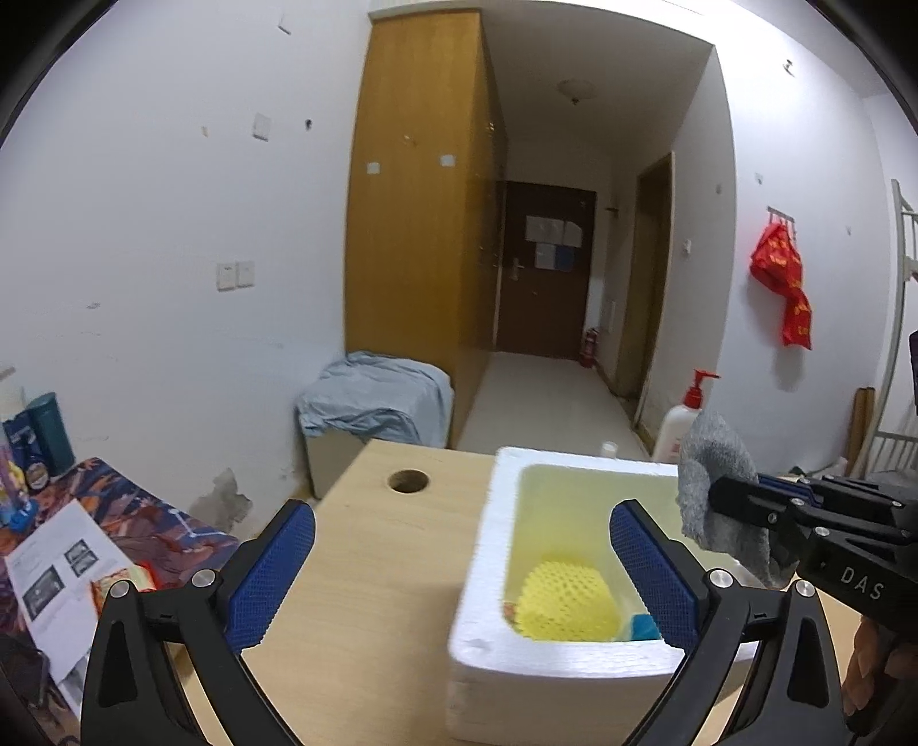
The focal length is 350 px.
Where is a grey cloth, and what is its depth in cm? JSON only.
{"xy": [368, 395], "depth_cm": 140.8}
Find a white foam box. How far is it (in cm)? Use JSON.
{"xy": [514, 690], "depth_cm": 10.9}
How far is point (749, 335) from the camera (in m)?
1.266
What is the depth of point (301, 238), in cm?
120.3
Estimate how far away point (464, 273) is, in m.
1.648
